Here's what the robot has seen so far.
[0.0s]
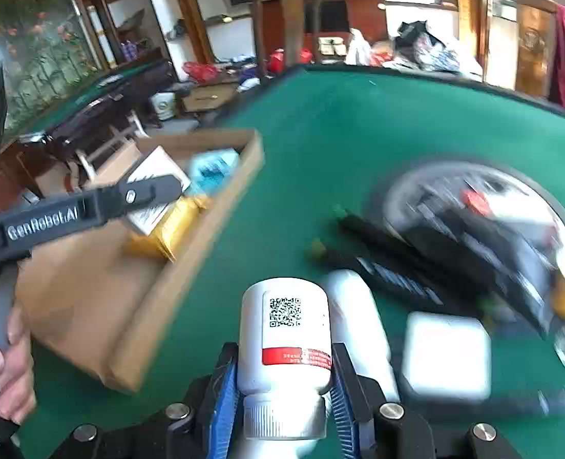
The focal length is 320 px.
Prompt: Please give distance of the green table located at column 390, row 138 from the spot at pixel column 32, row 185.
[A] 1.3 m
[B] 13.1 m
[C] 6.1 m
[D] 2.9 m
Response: [D] 2.9 m

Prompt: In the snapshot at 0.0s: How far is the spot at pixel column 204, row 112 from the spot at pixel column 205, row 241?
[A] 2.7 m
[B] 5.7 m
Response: [A] 2.7 m

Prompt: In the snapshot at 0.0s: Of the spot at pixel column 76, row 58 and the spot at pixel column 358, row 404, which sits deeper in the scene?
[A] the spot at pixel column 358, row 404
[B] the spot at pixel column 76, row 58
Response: [B] the spot at pixel column 76, row 58

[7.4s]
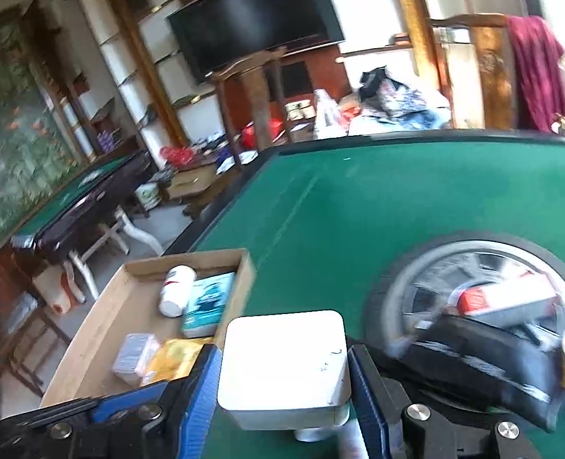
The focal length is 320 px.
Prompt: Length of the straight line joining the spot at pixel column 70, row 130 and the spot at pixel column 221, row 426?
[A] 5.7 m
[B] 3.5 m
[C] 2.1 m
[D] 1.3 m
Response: [B] 3.5 m

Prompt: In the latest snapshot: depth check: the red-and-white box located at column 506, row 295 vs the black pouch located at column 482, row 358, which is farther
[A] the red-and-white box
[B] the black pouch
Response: [A] the red-and-white box

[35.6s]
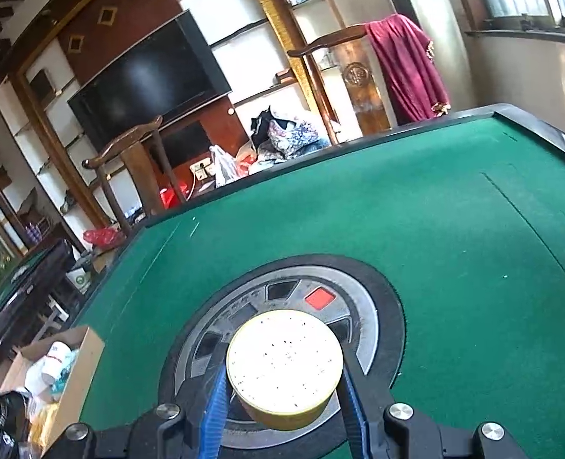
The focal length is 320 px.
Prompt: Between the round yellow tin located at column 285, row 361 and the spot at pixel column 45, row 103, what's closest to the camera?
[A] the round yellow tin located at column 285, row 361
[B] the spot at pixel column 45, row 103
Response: [A] the round yellow tin located at column 285, row 361

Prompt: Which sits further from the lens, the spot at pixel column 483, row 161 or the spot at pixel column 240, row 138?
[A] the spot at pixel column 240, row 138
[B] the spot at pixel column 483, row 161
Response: [A] the spot at pixel column 240, row 138

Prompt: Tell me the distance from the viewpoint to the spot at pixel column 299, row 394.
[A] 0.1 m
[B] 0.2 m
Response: [A] 0.1 m

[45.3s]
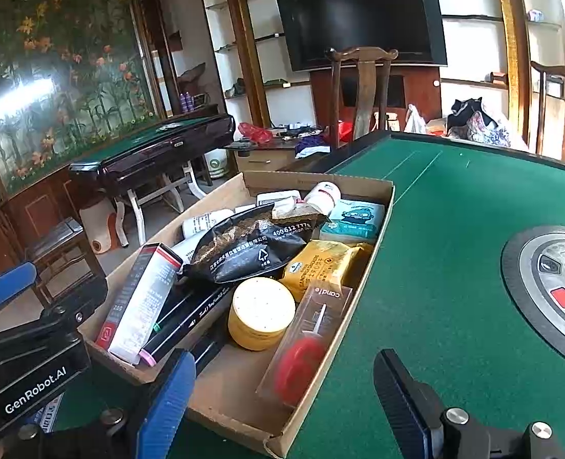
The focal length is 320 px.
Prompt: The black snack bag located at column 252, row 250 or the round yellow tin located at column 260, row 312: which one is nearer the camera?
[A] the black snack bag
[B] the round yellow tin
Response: [B] the round yellow tin

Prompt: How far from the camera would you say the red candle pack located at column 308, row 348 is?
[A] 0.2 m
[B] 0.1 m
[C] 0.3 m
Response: [A] 0.2 m

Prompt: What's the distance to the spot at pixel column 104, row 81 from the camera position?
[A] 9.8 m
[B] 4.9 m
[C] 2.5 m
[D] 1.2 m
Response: [C] 2.5 m

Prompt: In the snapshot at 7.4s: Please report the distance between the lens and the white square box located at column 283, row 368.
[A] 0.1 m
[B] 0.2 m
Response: [A] 0.1 m

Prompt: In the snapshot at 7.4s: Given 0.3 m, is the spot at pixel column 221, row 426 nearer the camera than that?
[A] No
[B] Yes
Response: [B] Yes

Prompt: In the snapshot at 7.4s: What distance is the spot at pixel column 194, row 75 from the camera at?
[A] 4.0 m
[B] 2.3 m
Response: [B] 2.3 m

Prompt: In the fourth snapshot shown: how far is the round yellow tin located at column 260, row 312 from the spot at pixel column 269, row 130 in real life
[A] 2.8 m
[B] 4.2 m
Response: [A] 2.8 m

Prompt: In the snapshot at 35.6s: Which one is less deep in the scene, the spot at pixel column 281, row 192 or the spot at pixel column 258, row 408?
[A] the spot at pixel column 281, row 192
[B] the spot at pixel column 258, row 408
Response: [B] the spot at pixel column 258, row 408

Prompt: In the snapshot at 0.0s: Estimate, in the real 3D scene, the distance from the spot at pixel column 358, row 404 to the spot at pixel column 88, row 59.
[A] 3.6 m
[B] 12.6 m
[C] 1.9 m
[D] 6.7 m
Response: [A] 3.6 m

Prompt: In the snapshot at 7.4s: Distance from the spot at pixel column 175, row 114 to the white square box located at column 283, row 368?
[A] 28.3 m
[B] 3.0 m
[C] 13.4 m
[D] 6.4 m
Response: [B] 3.0 m

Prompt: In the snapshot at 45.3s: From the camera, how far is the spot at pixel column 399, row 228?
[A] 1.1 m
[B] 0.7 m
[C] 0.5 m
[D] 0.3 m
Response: [D] 0.3 m

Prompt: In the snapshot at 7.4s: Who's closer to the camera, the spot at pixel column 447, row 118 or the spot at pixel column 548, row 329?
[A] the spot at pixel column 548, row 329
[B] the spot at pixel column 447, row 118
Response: [A] the spot at pixel column 548, row 329

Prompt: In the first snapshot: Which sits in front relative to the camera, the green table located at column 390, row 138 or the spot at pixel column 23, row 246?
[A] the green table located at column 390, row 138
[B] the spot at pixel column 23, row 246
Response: [B] the spot at pixel column 23, row 246

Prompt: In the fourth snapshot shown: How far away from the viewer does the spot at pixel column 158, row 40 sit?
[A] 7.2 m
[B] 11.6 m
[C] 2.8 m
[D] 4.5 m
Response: [C] 2.8 m

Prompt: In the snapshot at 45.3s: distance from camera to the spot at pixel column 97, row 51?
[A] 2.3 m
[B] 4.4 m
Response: [A] 2.3 m

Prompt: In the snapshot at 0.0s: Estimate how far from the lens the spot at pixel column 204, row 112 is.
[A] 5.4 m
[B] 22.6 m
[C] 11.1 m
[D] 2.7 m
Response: [D] 2.7 m

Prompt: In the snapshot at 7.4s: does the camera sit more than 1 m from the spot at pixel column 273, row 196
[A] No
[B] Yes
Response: [A] No

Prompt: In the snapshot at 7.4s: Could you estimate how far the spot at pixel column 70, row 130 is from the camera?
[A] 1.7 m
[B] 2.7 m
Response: [B] 2.7 m

